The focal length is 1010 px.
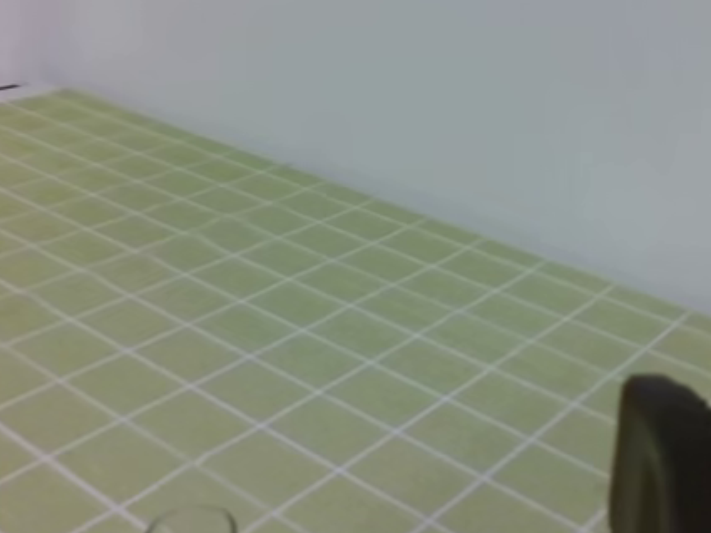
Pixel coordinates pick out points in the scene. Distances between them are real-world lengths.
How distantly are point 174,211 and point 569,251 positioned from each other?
0.842 ft

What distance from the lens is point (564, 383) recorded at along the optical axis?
50.3 centimetres

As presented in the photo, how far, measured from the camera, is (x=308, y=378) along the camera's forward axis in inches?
19.33

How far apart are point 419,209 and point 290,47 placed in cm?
15.3

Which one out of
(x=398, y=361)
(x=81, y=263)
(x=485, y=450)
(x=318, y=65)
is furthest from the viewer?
(x=318, y=65)

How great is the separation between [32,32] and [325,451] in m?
0.637

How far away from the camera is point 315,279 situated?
23.17 inches

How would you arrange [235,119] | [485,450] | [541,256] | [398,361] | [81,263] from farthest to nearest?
1. [235,119]
2. [541,256]
3. [81,263]
4. [398,361]
5. [485,450]

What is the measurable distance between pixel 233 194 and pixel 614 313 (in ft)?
0.901

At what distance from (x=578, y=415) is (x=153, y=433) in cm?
19.4

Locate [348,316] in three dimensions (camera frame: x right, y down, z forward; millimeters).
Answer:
(-4, 27, 552)

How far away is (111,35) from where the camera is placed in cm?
85.8

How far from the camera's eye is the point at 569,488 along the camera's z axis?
426mm

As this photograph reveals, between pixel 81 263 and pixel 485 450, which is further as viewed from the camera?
pixel 81 263

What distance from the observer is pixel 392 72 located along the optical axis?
2.229 ft

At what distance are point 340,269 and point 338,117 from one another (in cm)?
16.0

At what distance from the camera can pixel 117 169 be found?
0.733 m

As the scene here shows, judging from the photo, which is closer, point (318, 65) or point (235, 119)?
point (318, 65)

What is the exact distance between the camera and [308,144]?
0.750 m

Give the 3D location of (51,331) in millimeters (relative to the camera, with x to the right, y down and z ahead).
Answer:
(-153, 33, 515)

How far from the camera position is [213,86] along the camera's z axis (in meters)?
0.797

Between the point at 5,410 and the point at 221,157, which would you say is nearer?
the point at 5,410

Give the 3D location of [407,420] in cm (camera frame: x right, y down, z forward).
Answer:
(2.4, 7.0, 46.5)
